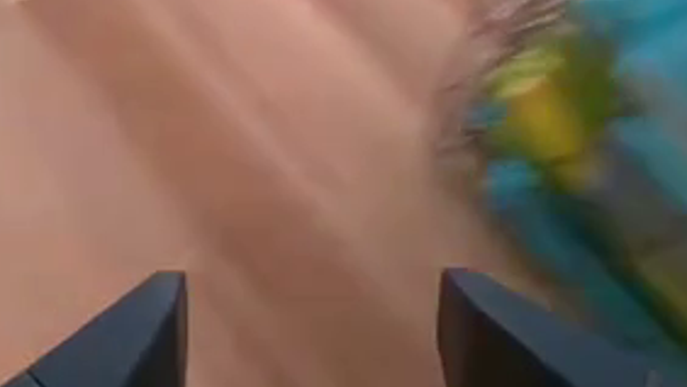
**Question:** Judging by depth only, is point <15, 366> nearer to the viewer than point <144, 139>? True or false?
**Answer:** True

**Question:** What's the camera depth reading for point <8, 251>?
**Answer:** 0.241m

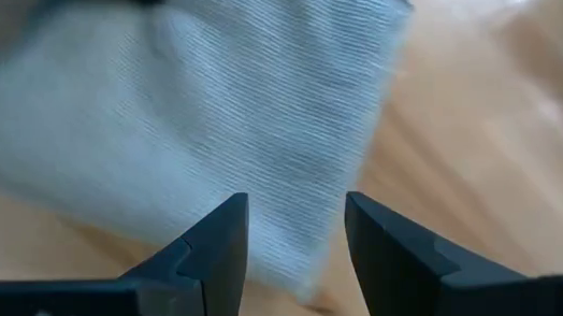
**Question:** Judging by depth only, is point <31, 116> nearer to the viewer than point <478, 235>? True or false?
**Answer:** True

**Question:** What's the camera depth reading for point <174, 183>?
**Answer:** 0.150m

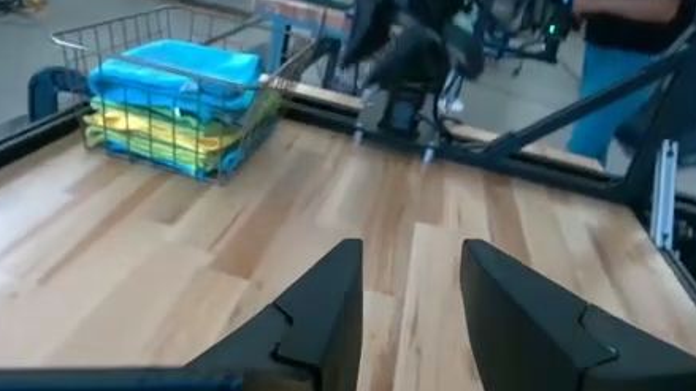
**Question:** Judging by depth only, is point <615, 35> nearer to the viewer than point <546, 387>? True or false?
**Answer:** False

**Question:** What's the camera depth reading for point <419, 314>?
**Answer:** 0.442m

